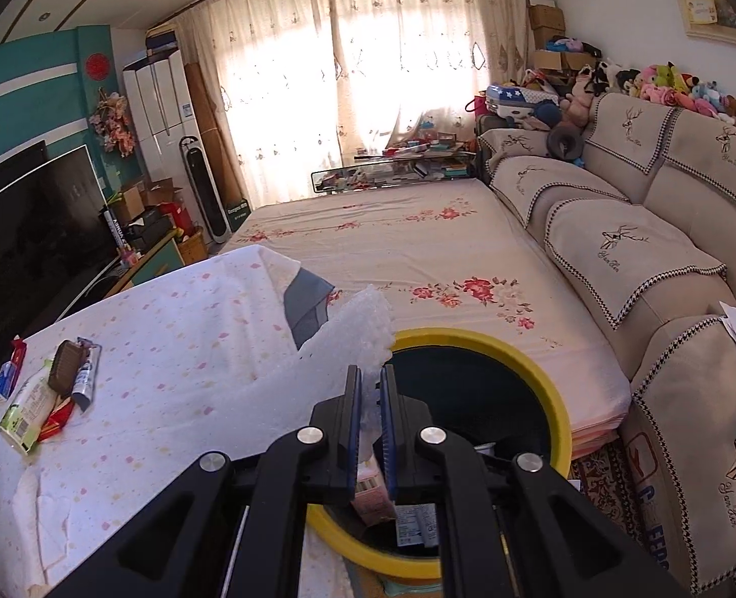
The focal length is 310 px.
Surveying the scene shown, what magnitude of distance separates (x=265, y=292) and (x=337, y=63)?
2.53 meters

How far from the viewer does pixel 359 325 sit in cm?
13.3

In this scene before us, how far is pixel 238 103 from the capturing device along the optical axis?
2.14 m

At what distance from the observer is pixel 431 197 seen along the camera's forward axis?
191.7 centimetres

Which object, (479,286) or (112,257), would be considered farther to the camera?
(112,257)

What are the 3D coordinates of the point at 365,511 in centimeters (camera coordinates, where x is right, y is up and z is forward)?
(-0.3, -22.4, 27.2)

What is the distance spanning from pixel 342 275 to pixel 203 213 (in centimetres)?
155.8

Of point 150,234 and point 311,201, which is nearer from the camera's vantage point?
point 150,234

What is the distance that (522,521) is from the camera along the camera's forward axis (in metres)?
0.05

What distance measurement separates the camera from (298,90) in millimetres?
2124

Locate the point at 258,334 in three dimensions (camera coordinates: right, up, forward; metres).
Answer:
(-0.113, -0.037, 0.307)

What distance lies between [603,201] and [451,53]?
1881mm

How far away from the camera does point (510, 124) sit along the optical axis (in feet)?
5.40

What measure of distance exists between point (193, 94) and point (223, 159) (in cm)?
69.8

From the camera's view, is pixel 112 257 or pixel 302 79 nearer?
pixel 112 257

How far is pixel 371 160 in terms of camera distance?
2285mm

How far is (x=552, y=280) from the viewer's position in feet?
3.48
